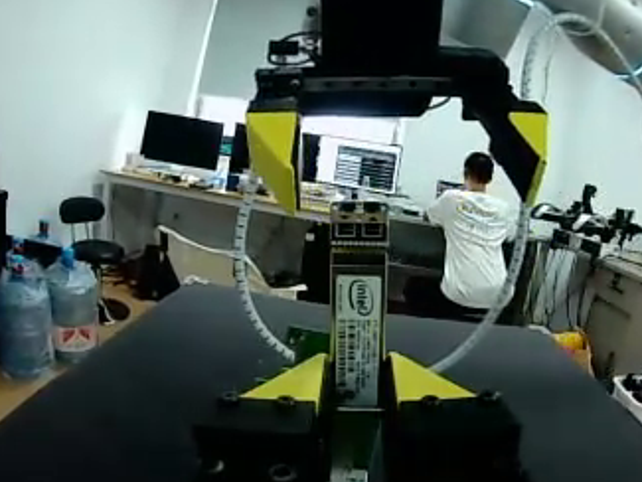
Question: What's the straight distance from the surface at (54,70) over to the surface at (238,153) in meters? Digits only.
Answer: 1.4

Question: Check which of the surface at (558,319) and the surface at (166,178) is farther from the camera.
Answer: surface at (166,178)

Question: In three-dimensional space, how far apart are the surface at (558,319) and the surface at (147,174) in meters? Digits only.
Answer: 2.8

Question: Determine whether the surface at (475,283) or the surface at (415,127) is closer to the camera.
Answer: surface at (475,283)

Question: How far away does the surface at (147,174) sit from the point where this was shot in meters? Digits only.
Answer: 2.6

Question: i need the depth for the surface at (238,153)
Give it in meters. Digits only.
Answer: 2.8

